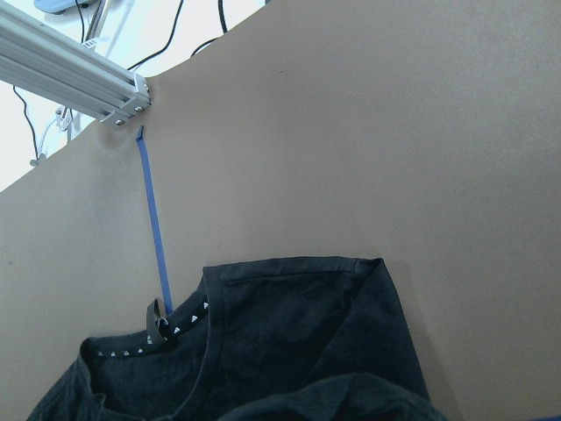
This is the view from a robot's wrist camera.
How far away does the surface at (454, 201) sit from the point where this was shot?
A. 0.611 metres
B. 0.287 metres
B
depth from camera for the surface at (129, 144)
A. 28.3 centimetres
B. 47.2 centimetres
B
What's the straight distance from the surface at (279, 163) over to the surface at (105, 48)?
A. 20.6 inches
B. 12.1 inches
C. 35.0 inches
A
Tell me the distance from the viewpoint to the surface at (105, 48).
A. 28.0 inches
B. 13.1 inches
A
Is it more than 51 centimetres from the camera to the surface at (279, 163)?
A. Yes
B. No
B
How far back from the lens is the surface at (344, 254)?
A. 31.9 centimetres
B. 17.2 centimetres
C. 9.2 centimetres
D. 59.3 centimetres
A
